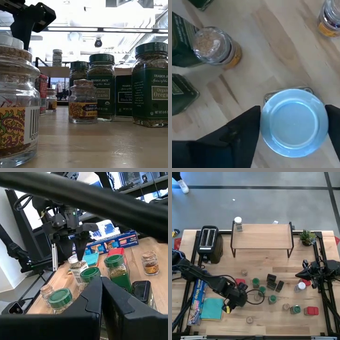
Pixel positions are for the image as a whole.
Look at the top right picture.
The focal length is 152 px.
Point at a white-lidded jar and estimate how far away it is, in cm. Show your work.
Position in the image: (293, 122)
Endpoints: (260, 126), (328, 119)
Apparent size = sqrt((328 - 260)**2 + (126 - 119)**2) = 68 px
True size ~ 4.3 cm
Distance = focal length * true size / apparent size = 152 * 4.3 / 68 = 9.6 cm
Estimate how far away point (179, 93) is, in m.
0.171
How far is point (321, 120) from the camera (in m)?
0.093
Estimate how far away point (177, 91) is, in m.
0.168
